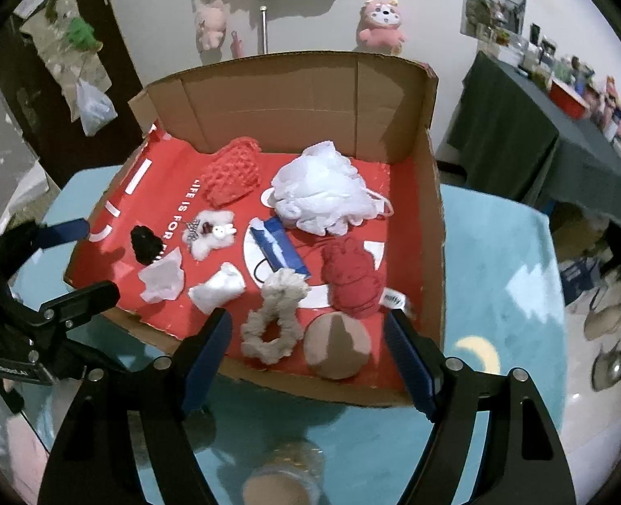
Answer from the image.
Give me the depth of the point at x=302, y=141. Answer in cm.
Answer: About 29.1 centimetres.
Is the point at x=256, y=104 less than 10 centimetres from the camera? Write 1 for yes and 0 for no.
Answer: 0
Work out which of the point at x=139, y=239 and the point at x=246, y=396 is closer to the camera.
Answer: The point at x=246, y=396.
Roughly how far is the point at x=124, y=243 from the point at x=139, y=239 in the actual scene? Answer in cm.
Answer: About 5.0 centimetres.
how far is the point at x=246, y=396 from the point at x=430, y=270 in real life
Answer in cm.
Answer: About 17.4 centimetres.
How far off is the point at x=120, y=215 from the point at x=256, y=104? Answer in cm.
Answer: About 22.1 centimetres.
